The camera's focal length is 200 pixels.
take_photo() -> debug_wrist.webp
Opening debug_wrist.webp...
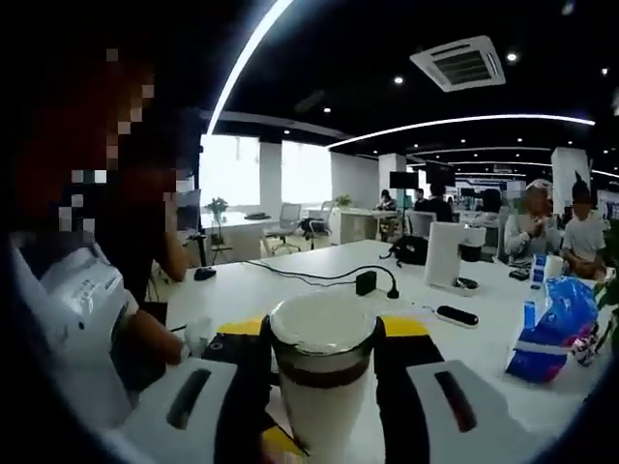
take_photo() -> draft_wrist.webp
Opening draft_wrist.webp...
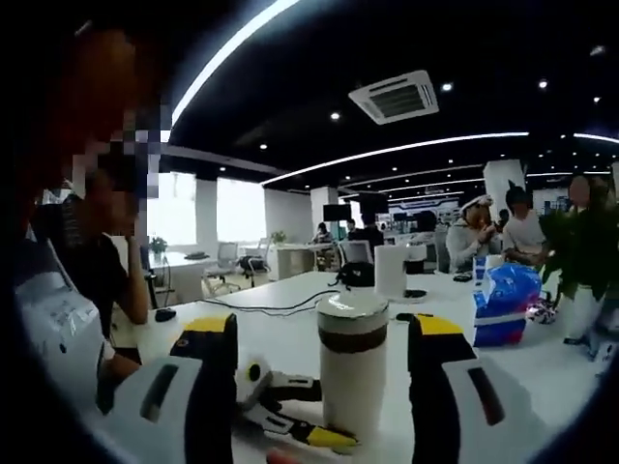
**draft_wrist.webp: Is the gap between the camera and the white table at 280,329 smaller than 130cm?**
Yes.

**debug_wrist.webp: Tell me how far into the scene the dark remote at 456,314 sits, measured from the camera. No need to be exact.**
39cm.

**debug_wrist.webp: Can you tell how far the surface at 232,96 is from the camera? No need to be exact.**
297cm.

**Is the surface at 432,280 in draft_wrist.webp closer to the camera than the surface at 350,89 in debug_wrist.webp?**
Yes.

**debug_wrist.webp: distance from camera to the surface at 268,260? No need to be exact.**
92cm.

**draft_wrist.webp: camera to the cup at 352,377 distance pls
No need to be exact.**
13cm.

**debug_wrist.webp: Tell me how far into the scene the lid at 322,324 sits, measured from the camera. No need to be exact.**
10cm.

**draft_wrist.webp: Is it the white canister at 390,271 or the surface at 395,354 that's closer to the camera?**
The surface at 395,354.

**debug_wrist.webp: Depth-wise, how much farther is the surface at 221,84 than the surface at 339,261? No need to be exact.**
148cm.

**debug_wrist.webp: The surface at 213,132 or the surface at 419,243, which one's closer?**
The surface at 419,243.

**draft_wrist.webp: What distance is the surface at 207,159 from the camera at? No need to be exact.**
399cm.

